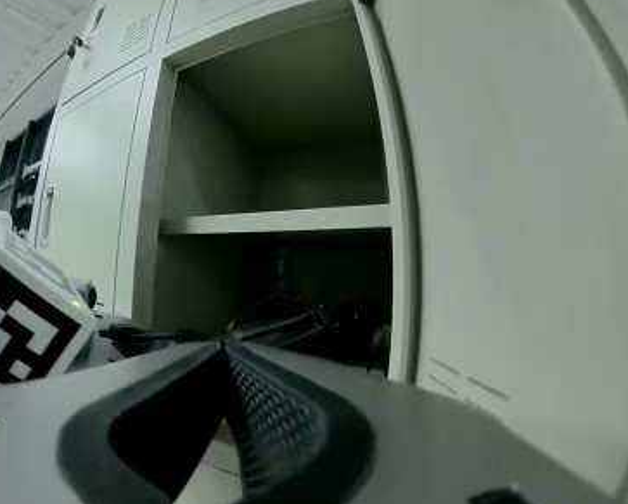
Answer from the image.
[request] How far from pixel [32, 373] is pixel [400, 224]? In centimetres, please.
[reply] 22.5 cm
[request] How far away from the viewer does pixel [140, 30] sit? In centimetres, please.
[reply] 25.6 cm
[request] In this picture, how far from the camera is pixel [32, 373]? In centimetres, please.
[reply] 7.4 cm
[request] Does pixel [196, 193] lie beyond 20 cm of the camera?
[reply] yes
